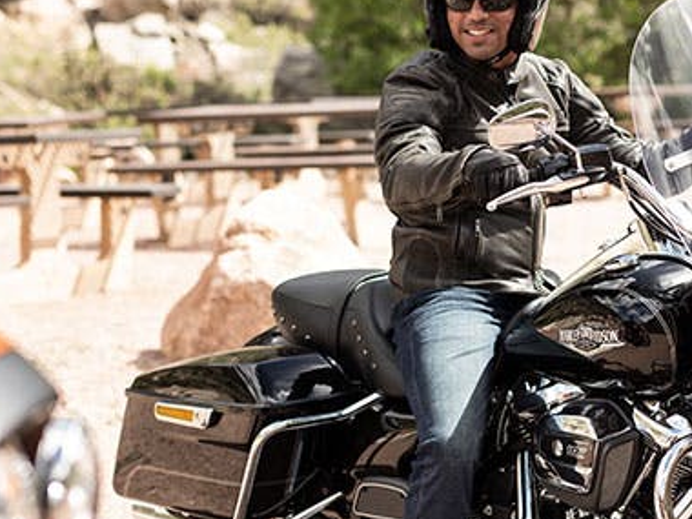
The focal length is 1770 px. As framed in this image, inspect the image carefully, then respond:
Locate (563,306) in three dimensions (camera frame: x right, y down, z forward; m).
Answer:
(0.50, 0.11, 4.02)

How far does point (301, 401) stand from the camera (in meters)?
4.54

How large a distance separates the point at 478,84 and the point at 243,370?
0.97m

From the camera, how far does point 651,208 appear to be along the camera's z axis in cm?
384

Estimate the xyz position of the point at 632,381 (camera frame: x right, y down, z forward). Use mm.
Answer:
(641, 272, 3921)

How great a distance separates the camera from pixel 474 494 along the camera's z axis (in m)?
4.23

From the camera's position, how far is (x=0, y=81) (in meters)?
26.7

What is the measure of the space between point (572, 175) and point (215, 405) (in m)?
1.34

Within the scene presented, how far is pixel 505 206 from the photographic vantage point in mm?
4322

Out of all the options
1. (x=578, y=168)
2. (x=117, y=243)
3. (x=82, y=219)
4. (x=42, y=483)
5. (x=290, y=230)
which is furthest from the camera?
(x=82, y=219)

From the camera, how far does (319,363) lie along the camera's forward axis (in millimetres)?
4638

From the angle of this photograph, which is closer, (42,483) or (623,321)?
(42,483)

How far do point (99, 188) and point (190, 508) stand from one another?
6.72m

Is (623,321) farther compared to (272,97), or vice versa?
(272,97)

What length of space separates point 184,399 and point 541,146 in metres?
1.36

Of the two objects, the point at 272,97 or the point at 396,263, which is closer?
the point at 396,263

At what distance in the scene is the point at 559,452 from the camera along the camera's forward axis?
3.97 metres

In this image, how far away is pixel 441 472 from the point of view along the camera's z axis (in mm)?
4000

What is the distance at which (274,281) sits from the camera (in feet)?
28.5

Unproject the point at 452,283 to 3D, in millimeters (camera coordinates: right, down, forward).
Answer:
(259, 57, 4295)

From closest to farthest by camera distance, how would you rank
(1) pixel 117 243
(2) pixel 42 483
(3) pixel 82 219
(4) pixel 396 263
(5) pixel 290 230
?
(2) pixel 42 483
(4) pixel 396 263
(5) pixel 290 230
(1) pixel 117 243
(3) pixel 82 219

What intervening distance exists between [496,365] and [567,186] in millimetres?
589

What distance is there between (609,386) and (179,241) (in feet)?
33.2
